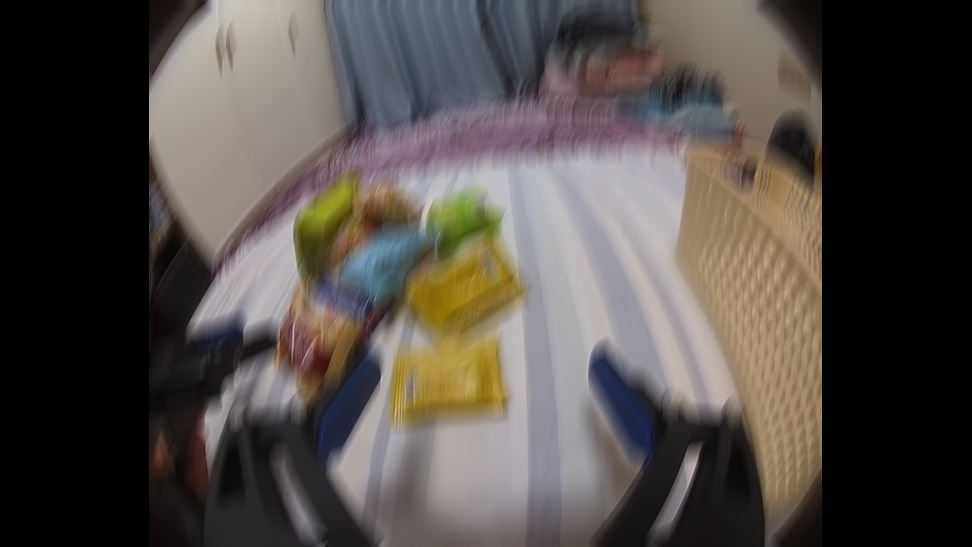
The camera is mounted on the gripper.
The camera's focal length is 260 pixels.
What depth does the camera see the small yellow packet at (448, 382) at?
0.148 m

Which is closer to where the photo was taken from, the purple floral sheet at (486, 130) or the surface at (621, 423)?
The surface at (621, 423)

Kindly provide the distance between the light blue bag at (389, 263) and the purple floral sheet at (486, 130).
0.883 m

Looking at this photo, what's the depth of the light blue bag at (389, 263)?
0.205 m

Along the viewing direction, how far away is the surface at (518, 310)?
0.192 m

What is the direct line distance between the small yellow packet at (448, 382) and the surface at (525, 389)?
0.047 m

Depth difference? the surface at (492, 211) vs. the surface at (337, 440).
0.241 m

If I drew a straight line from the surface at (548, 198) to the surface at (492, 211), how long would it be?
0.073 m

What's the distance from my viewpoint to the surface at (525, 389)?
0.147 m

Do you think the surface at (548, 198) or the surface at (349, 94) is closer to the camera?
The surface at (548, 198)

